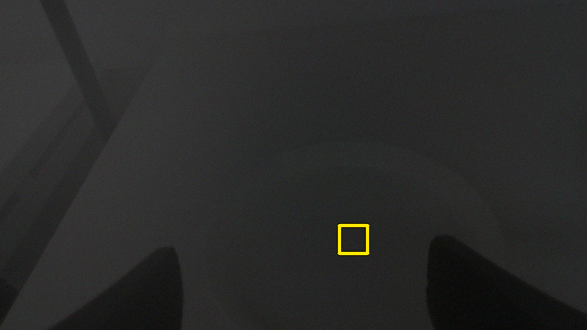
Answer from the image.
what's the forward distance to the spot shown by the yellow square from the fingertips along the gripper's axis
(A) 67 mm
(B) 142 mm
B

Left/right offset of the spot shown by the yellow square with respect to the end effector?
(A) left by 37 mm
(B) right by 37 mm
B

